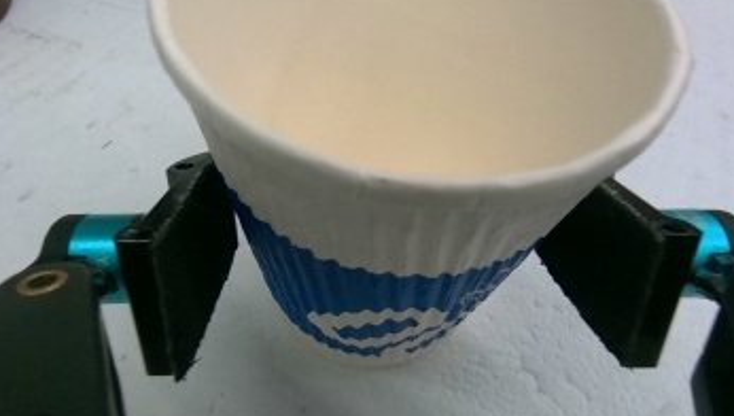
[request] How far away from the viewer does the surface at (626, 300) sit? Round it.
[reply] Approximately 8 centimeters.
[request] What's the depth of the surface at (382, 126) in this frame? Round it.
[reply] Approximately 10 centimeters.
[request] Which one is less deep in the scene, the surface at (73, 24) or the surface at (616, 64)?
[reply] That's the surface at (616, 64).
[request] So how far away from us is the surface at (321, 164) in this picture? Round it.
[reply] It's about 4 centimeters away.
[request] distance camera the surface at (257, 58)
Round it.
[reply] Looks like 8 centimeters.
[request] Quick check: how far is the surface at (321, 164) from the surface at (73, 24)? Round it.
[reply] Roughly 24 centimeters.
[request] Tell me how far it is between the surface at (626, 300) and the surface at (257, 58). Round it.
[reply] That's roughly 8 centimeters.
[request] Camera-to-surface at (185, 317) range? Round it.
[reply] The camera is 8 centimeters from the surface at (185, 317).
